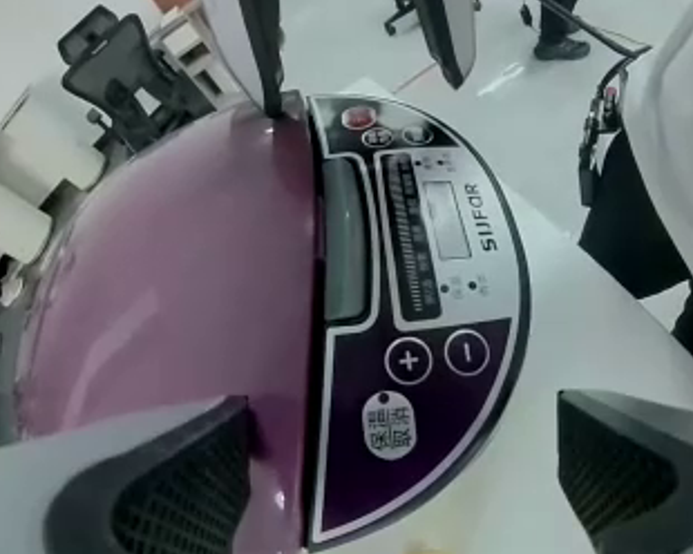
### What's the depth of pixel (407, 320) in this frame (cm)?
11.7

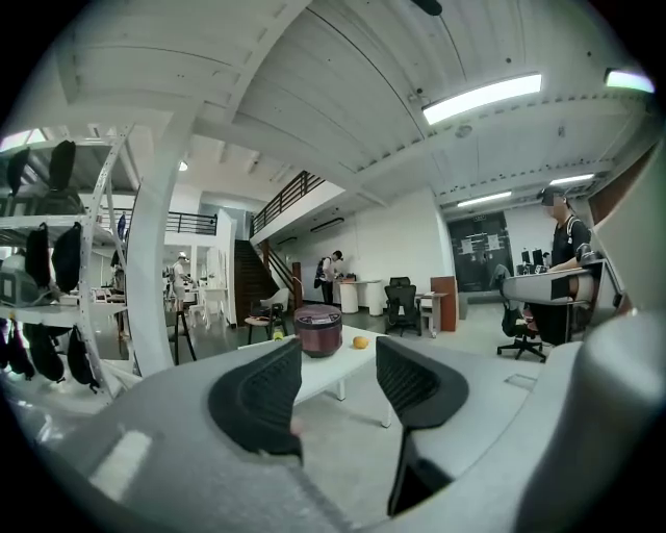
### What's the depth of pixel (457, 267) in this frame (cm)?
424.8

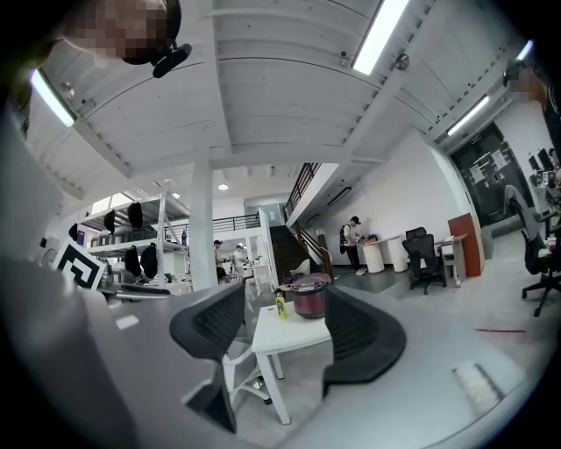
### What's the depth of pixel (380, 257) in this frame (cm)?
279.1

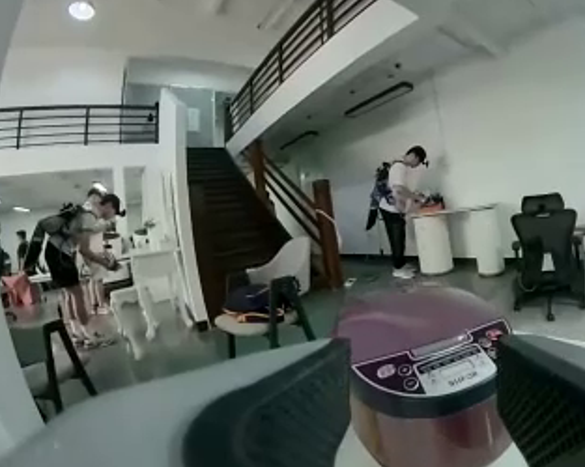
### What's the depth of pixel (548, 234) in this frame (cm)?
154.5

